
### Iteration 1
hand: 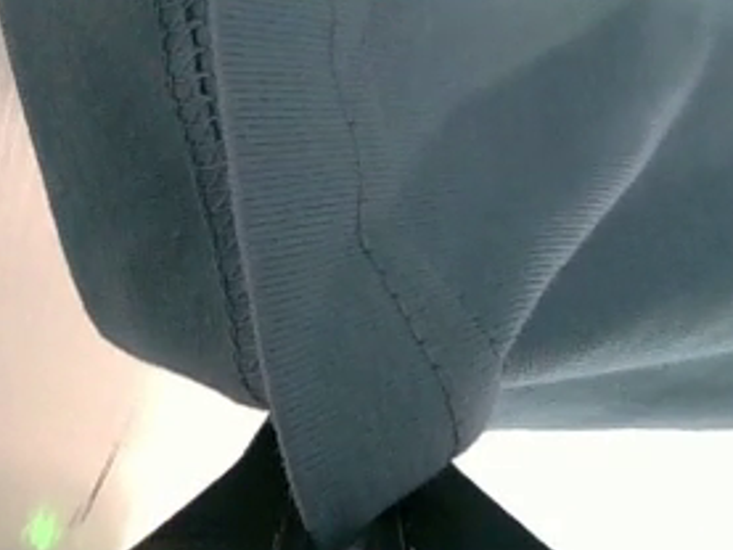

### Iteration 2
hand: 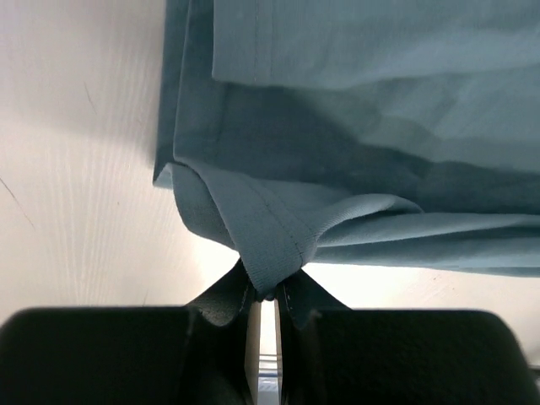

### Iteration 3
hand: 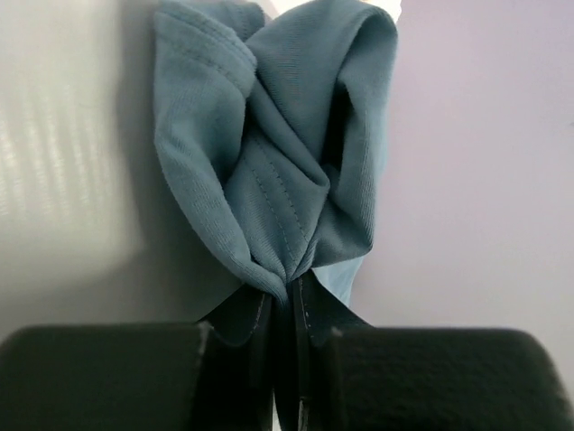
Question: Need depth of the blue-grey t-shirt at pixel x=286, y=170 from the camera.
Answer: 12.2 cm

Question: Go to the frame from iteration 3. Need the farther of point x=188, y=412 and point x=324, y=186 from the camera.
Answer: point x=324, y=186

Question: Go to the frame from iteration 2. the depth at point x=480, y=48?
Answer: 14.7 cm

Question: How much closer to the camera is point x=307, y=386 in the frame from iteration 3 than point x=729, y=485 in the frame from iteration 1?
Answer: 25.9 cm

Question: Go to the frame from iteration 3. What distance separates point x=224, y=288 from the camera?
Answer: 14.4 cm

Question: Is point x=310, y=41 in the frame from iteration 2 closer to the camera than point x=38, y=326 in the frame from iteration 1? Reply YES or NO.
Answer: YES

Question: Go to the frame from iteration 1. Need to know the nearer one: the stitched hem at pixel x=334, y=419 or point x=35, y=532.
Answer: the stitched hem at pixel x=334, y=419

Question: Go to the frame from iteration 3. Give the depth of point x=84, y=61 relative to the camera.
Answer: 8.1 cm

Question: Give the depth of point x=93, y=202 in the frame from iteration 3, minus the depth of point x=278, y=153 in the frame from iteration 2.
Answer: -9.6 cm

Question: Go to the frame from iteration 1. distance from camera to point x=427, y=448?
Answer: 11.1 cm

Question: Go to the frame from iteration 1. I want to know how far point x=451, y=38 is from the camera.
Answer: 17.5 cm

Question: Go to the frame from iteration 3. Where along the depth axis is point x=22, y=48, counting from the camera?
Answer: 6.8 cm

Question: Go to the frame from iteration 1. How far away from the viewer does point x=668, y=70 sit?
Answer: 18.6 cm

